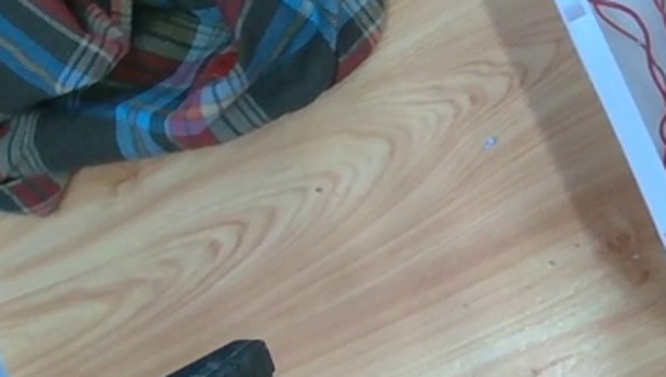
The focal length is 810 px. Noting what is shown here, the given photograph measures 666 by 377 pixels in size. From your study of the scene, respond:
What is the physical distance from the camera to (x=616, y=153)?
1.141ft

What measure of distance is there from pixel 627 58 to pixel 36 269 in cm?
32.0

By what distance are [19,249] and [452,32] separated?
255 mm

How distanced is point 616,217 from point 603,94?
89 millimetres

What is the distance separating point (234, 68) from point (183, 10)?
71 millimetres

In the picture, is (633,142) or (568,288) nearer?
(633,142)

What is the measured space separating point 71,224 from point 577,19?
28.7 cm

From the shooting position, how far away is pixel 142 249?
0.435m

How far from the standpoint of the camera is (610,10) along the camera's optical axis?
346 mm

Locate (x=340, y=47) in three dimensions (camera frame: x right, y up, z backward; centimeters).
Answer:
(0.6, 6.2, -37.6)

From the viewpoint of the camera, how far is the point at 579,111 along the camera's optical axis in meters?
0.356

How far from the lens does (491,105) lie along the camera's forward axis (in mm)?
371

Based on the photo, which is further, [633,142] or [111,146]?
[111,146]

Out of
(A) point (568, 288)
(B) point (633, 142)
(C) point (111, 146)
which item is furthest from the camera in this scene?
(C) point (111, 146)

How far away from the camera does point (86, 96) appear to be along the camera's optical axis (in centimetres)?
40.7

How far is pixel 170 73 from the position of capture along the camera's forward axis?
0.411m

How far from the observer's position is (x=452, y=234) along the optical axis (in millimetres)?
375

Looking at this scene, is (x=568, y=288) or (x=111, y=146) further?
(x=111, y=146)

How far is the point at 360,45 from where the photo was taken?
1.256 feet

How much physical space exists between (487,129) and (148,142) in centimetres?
15.2

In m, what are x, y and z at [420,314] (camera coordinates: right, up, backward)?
(0.042, -0.060, -0.378)

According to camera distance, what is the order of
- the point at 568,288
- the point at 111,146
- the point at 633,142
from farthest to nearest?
the point at 111,146 → the point at 568,288 → the point at 633,142

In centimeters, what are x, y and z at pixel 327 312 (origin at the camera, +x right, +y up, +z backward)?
(-0.1, -6.0, -39.6)
